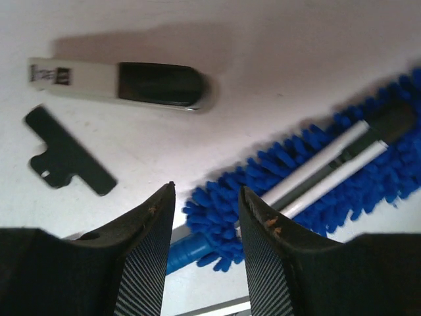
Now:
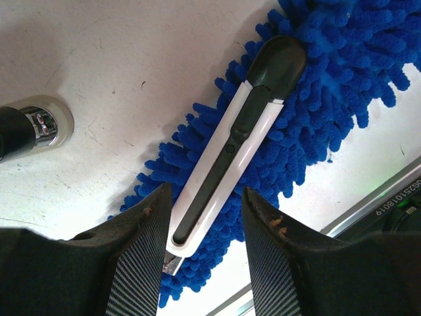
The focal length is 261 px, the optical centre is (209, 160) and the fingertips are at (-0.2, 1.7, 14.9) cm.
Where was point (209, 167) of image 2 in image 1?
[312, 170]
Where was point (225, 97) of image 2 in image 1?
[335, 128]
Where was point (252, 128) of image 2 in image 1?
[356, 154]
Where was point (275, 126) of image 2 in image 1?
[374, 161]
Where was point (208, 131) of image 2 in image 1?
[319, 146]
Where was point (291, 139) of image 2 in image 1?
[380, 175]
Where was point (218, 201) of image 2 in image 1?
[308, 198]
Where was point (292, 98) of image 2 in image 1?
[390, 147]
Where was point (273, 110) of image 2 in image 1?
[378, 148]
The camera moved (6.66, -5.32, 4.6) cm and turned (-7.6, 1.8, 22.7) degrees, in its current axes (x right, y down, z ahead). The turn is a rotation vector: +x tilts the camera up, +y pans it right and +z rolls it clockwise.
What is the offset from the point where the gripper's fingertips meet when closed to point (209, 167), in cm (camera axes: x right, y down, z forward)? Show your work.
Match in image 1: (312, 170)
Lens distortion: small
Corrected for the turn = (312, 170) rotated by (7.6, -1.8, -22.7) degrees = (293, 97)
Disparity in x = 293 - 209 = 84 px
Pixels from centre = 293 - 209 = 84 px
Depth = (focal length × move right - pixels from centre × move ahead) / disparity = (261 × 6.66 - 84 × 4.6) / 84 = (1738.26 - 386.4) / 84 = 1351.86 / 84 = 16.1 cm
Right of the camera = (x - centre x) × depth / focal length = (209 - 209) × 16.1 / 261 = 0.0 cm
Down from the camera = (y - centre y) × depth / focal length = (167 - 160) × 16.1 / 261 = 0.4 cm
Offset = (right, down, depth) - fingertips = (0.0, 0.4, 16.1) - (-0.2, 1.7, 14.9) = (0.2, -1.3, 1.2) cm
Between the fingers? no
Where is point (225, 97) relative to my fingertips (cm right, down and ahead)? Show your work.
Match in image 1: (335, 128)
Lens distortion: small
Corrected for the turn = (335, 128) rotated by (7.6, -1.8, -22.7) degrees = (300, 47)
Disparity in x = 300 - 225 = 75 px
Pixels from centre = 300 - 209 = 91 px
Depth = (focal length × move right - pixels from centre × move ahead) / disparity = (261 × 6.66 - 91 × 4.6) / 75 = (1738.26 - 418.6) / 75 = 1319.66 / 75 = 17.6 cm
Right of the camera = (x - centre x) × depth / focal length = (225 - 209) × 17.6 / 261 = 1.1 cm
Down from the camera = (y - centre y) × depth / focal length = (97 - 160) × 17.6 / 261 = -4.2 cm
Offset = (right, down, depth) - fingertips = (1.1, -4.2, 17.6) - (-0.2, 1.7, 14.9) = (1.3, -5.9, 2.7) cm
Between the fingers? no
